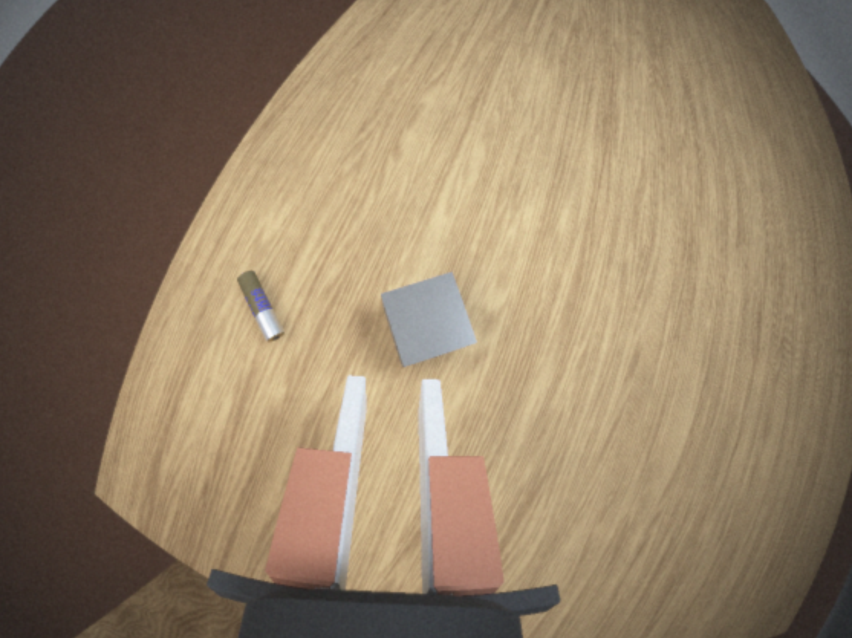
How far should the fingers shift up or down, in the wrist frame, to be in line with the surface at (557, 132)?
0.103 meters up
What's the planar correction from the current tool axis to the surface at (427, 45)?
0.026 meters right, 0.184 meters up
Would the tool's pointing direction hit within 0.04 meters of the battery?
nope
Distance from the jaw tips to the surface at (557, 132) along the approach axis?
approx. 0.207 meters
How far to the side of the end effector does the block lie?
0.017 meters right
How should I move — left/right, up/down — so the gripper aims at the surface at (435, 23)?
0.035 meters right, 0.215 meters up
